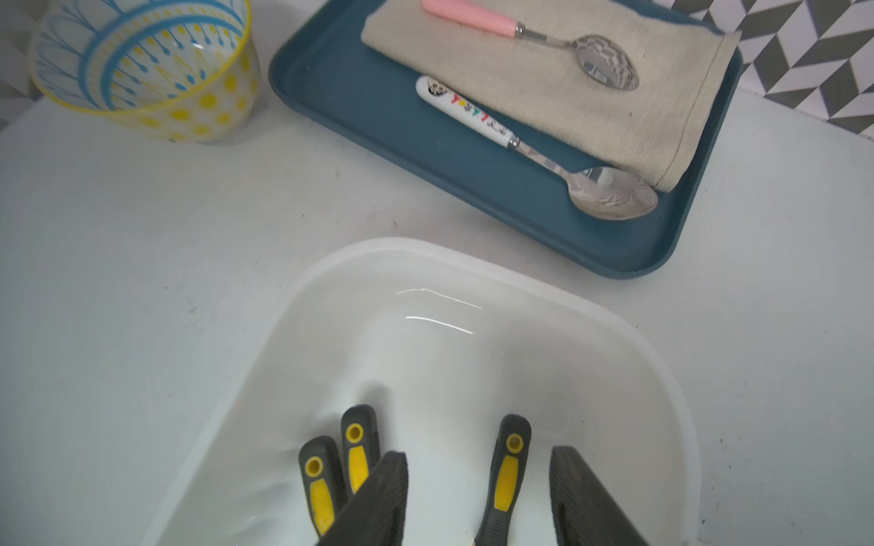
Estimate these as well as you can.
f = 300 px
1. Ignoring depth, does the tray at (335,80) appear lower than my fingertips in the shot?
No.
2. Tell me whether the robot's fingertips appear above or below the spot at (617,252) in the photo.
Below.
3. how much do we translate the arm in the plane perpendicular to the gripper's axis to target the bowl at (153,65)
Left: 0.227m, then up: 0.120m.
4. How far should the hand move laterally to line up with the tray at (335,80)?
Left: 0.094m.
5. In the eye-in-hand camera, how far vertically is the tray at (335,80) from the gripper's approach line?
Up: 0.111m.
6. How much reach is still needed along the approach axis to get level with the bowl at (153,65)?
0.204m.
